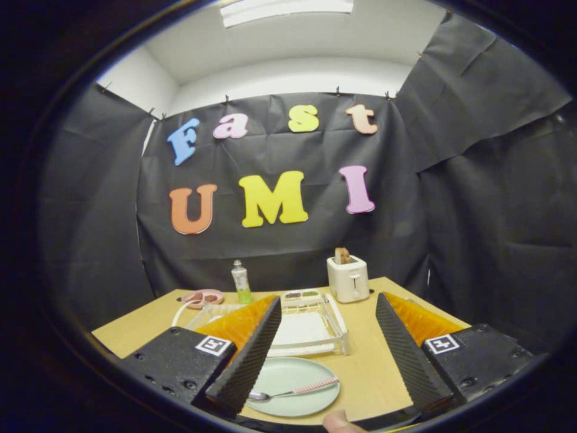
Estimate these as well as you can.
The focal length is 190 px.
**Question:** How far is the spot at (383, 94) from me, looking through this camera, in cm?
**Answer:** Somewhere near 108.5cm.

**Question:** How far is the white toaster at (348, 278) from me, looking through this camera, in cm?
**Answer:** Somewhere near 62.0cm.

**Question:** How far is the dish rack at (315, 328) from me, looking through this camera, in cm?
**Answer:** Somewhere near 47.9cm.

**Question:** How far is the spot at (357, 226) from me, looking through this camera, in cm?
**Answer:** Somewhere near 98.7cm.

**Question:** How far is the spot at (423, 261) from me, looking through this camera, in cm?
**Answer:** Somewhere near 91.7cm.

